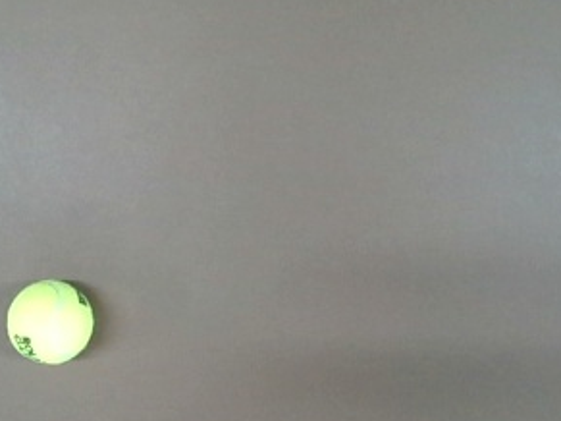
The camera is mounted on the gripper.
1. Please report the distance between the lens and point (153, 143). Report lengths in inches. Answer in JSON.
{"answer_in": 24.7}
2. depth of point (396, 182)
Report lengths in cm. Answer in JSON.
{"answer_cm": 64.8}
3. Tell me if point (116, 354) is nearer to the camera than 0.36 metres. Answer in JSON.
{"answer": false}
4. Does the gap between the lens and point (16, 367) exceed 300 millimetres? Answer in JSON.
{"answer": true}
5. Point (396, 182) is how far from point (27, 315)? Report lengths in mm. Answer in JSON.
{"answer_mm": 323}
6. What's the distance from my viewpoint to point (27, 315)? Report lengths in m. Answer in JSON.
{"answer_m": 0.568}
